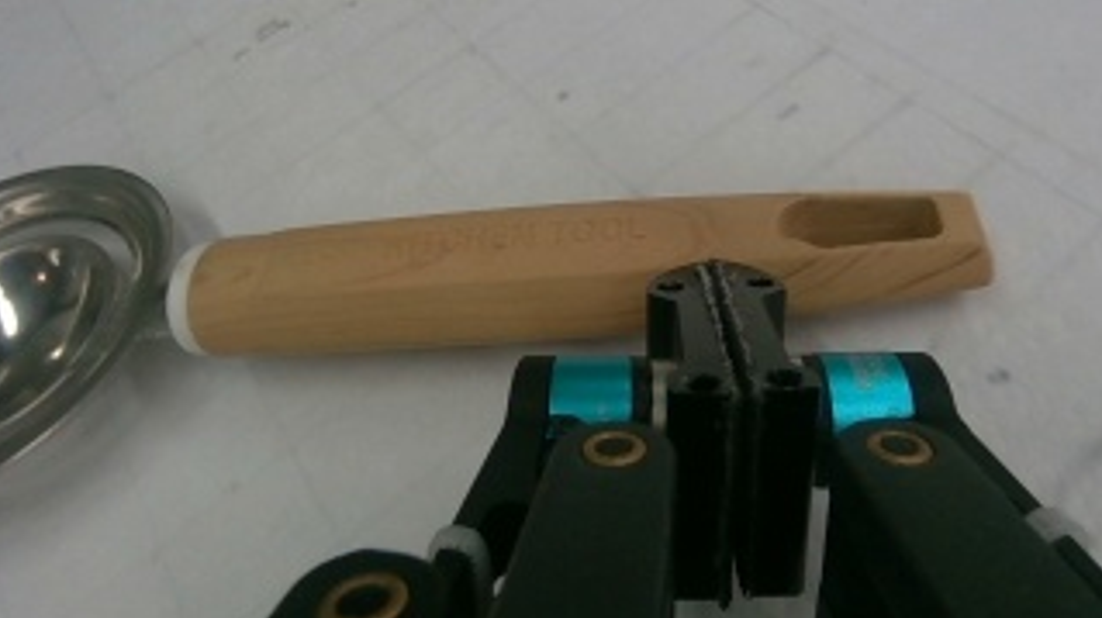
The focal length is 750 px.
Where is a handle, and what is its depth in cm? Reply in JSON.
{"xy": [575, 264], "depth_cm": 9.5}
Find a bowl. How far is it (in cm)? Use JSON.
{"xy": [5, 315], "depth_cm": 13.5}
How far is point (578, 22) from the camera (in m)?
0.158
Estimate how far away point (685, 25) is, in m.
0.151
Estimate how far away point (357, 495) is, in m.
0.112
